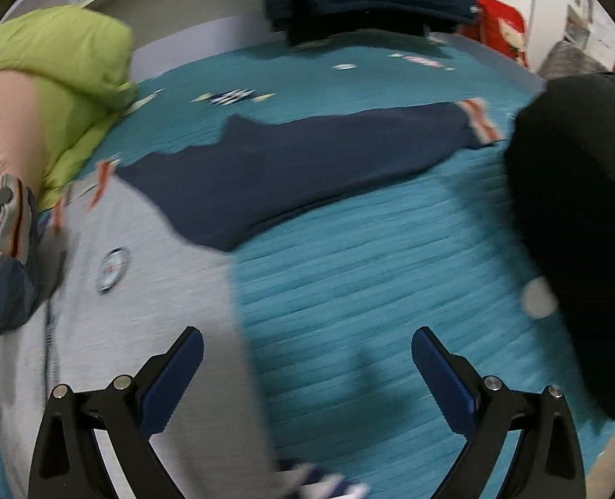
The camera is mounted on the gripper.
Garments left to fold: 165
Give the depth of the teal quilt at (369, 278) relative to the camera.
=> 19.5 cm
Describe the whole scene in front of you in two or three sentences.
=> A teal, ridged bedcover is spread out with clothing lying on it, including a grey garment whose dark navy sleeve ends in a striped cuff. Lime green fabric is at the upper left and a black item is at the right. Your two black gripper fingers reach in from the bottom of the view.
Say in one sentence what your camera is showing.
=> A grey garment with a dark sleeve lies on a teal bedcover, with other clothes around it and two black gripper fingers in the foreground.
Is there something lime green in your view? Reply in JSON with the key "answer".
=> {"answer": "yes"}
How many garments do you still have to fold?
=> 165 garments
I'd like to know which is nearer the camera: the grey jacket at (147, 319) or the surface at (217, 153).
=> the grey jacket at (147, 319)
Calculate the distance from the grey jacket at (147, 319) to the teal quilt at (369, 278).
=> 18.5 cm
